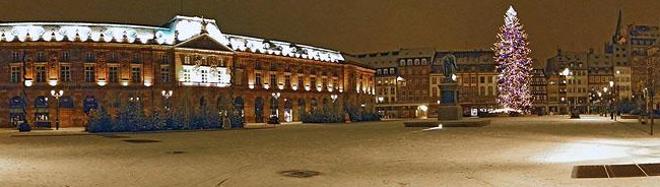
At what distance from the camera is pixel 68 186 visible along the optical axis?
49.8 feet

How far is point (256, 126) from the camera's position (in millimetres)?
67162

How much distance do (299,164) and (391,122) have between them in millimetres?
53774

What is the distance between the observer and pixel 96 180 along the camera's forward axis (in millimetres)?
16410

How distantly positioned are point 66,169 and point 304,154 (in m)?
8.01

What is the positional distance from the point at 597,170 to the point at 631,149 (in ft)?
24.6

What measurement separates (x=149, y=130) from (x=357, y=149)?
106ft

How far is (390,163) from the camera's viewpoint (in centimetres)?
2001

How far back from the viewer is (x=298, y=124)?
7305 cm

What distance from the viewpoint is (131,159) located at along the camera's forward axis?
2295 cm

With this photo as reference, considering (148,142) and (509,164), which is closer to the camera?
(509,164)

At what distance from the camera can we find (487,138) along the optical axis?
32188 mm

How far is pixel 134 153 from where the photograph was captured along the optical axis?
2557 centimetres

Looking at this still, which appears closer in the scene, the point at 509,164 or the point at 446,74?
the point at 509,164

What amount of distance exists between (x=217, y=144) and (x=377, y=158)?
11935 mm

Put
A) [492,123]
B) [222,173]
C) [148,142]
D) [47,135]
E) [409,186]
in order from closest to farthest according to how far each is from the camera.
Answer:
[409,186] < [222,173] < [148,142] < [47,135] < [492,123]

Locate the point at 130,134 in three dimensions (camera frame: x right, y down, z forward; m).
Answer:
(-14.07, 2.89, 47.42)

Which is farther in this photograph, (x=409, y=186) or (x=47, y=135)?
(x=47, y=135)

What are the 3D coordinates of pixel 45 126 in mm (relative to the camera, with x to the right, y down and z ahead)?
(-28768, 3316, 68023)

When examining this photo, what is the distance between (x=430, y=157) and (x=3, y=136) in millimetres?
36490

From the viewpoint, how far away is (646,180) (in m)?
14.2

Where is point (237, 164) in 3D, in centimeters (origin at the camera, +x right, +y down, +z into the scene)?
(-283, 215, 2050)

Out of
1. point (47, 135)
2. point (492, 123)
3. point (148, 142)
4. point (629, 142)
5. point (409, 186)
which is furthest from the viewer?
point (492, 123)
